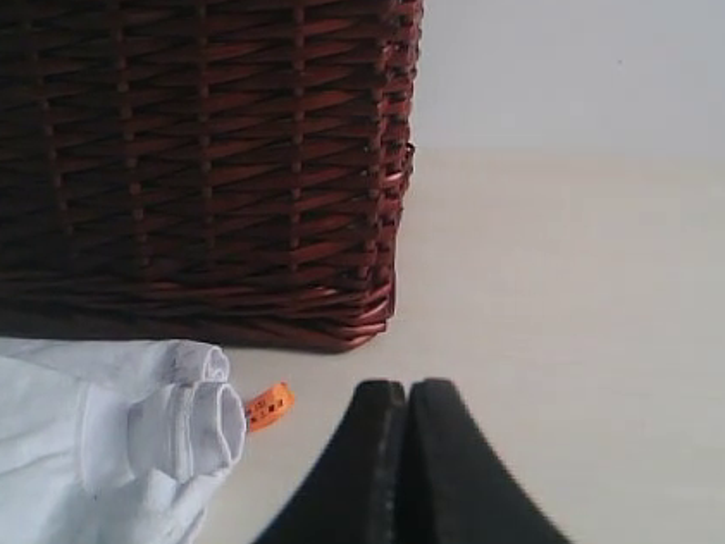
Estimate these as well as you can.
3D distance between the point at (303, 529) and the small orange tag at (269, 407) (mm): 335
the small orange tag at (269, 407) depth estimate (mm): 411
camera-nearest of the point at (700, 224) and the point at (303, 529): point at (303, 529)
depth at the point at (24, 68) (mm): 382
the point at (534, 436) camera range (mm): 399
